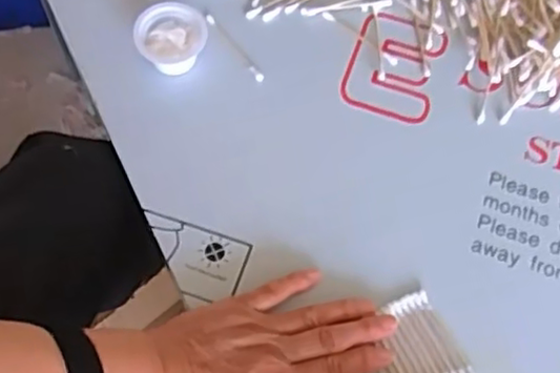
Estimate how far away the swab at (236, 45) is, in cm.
55.0
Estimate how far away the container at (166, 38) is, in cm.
53.1
